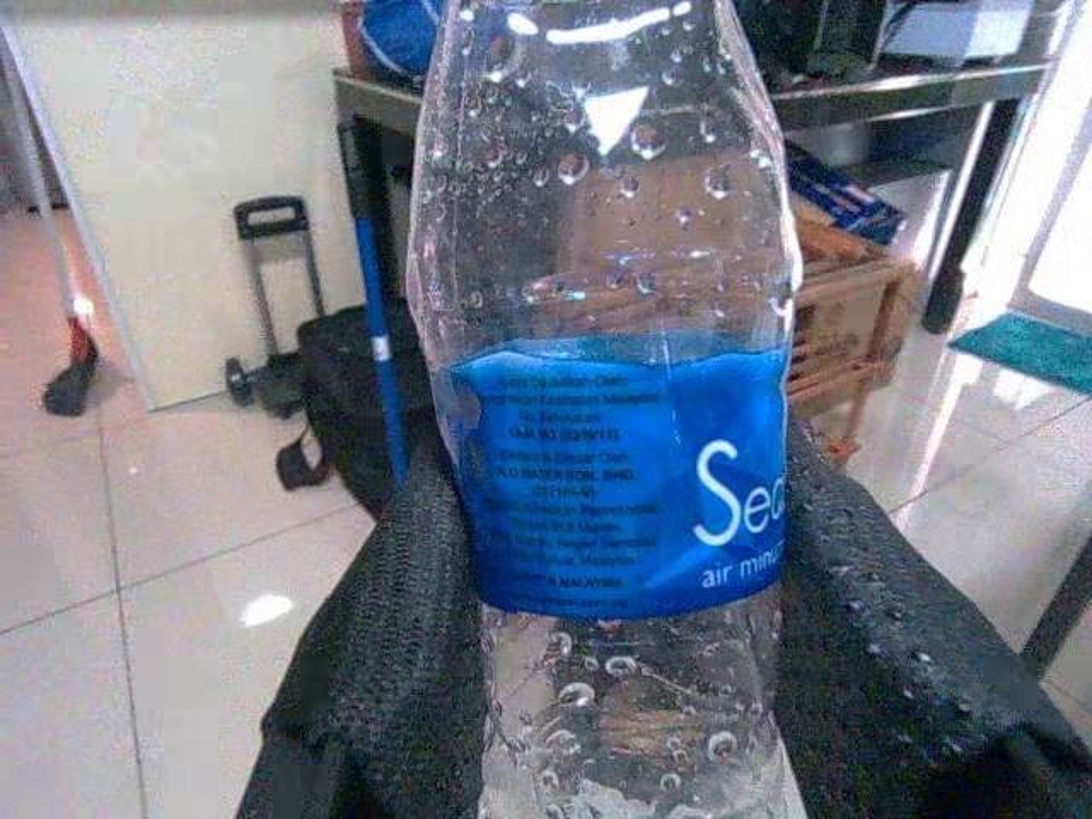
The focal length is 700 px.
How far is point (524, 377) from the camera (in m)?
0.068
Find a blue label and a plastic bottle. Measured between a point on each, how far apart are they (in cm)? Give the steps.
Blue label: at (623, 482), depth ≈ 6.6 cm
Plastic bottle: at (601, 413), depth ≈ 6.6 cm
Offset in the image plane ≈ 0.7 cm
Depth offset = 6.6 − 6.6 = 0.0 cm
Straight-line distance = √(offset in the image plane² + depth offset²) = √(0.7² + 0.0²) = 0.7 cm
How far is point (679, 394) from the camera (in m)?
0.065
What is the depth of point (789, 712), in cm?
7.5
